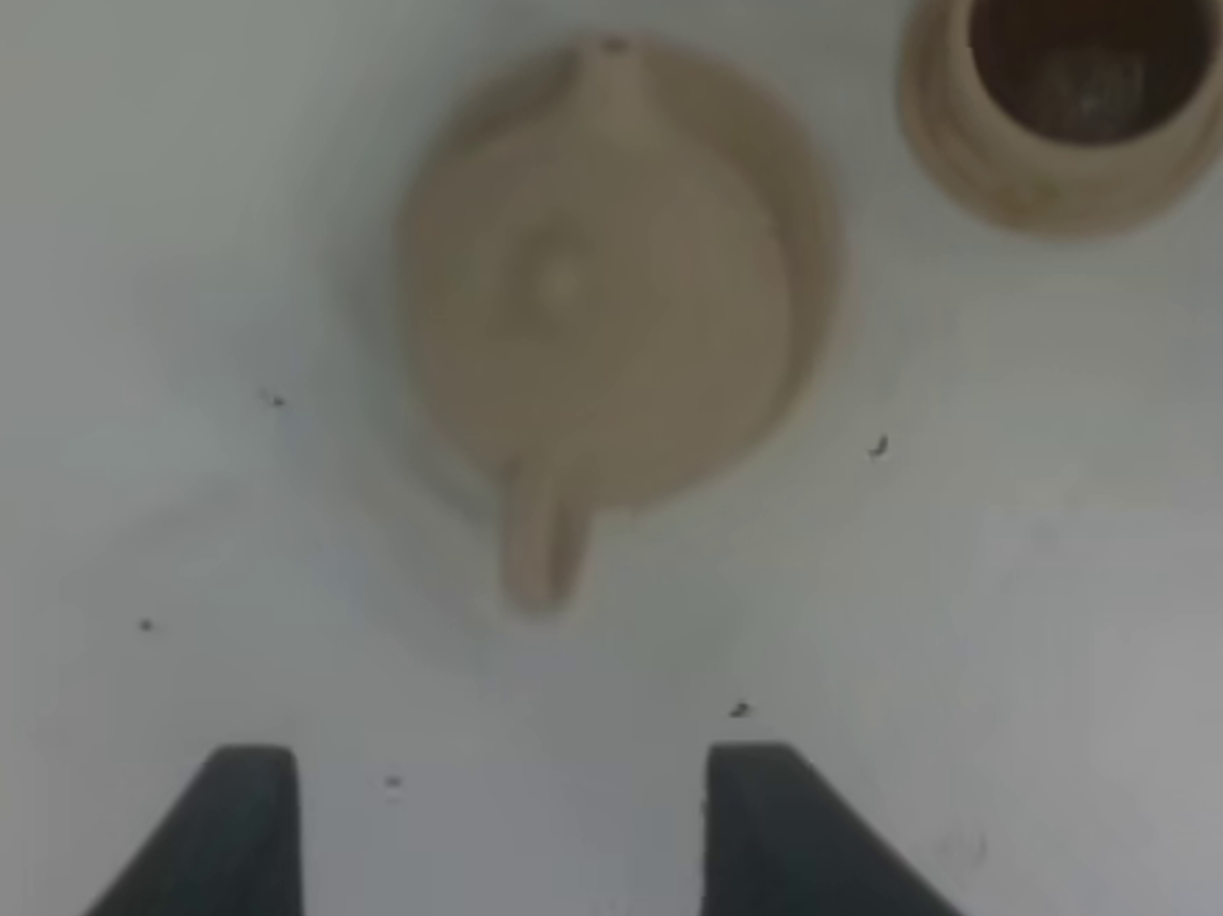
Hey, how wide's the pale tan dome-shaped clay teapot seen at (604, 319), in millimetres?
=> 91 millimetres
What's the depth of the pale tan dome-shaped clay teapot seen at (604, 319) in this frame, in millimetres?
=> 365 millimetres
